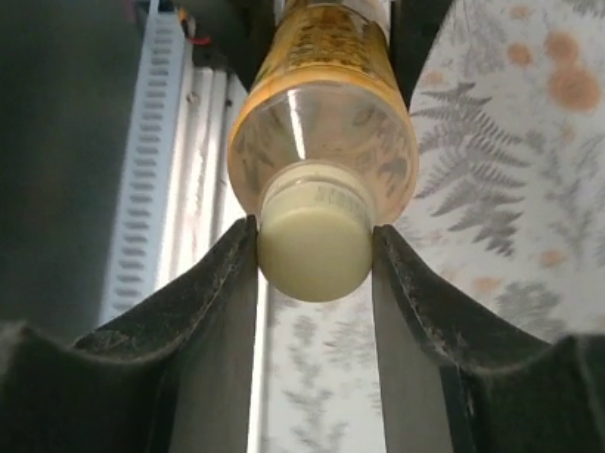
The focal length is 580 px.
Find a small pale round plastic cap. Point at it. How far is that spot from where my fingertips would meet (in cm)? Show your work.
Where the fingertips would meet: pixel (317, 234), depth ≈ 14.9 cm
Small pale round plastic cap: pixel (316, 220), depth ≈ 13.7 cm
Ahead = object depth − fingertip depth = 13.7 − 14.9 = -1.2 cm
Right of the fingertips ≈ 0.0 cm
Down from the fingertips ≈ -0.5 cm
Distance = √(ahead² + right² + down²) = √((-1.2)² + 0.0² + (-0.5)²) = 1.3 cm
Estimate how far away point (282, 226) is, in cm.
13.8
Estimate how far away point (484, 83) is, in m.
0.512
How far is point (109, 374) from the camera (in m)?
0.033
